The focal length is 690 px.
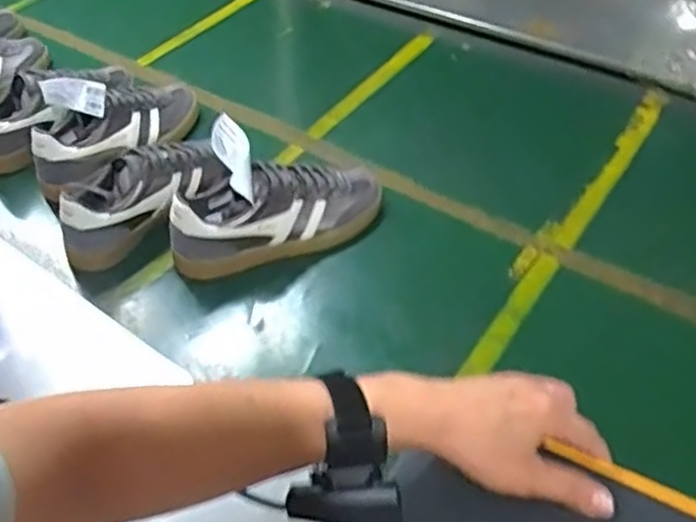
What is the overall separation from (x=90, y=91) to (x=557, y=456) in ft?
2.17

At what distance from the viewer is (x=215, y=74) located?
47.09 inches

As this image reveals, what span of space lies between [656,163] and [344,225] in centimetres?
41.7

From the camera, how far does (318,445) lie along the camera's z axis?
1.339 feet

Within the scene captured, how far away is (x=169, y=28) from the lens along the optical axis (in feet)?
4.33

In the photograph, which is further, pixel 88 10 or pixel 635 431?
pixel 88 10

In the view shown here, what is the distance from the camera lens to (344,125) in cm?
100.1

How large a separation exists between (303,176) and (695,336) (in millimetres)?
442

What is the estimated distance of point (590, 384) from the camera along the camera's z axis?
2.591ft

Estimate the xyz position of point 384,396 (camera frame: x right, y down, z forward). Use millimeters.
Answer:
(21, 81, 426)

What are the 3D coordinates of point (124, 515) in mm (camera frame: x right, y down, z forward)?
(-127, 144, 390)

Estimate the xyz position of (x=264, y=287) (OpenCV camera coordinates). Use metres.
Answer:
(-0.096, 0.029, 0.777)

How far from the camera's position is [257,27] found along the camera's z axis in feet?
3.88

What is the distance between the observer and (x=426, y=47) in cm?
110.9

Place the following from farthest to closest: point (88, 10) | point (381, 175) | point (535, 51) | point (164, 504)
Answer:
1. point (88, 10)
2. point (535, 51)
3. point (381, 175)
4. point (164, 504)

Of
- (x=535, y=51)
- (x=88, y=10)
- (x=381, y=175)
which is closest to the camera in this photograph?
(x=381, y=175)

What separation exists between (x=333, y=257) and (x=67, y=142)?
375 millimetres

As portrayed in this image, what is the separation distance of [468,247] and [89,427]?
561mm

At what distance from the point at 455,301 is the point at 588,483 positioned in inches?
14.28

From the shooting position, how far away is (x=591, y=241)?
822mm

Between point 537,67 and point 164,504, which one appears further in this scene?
point 537,67

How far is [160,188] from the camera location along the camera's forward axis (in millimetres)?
792

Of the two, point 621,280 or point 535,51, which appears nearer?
point 621,280
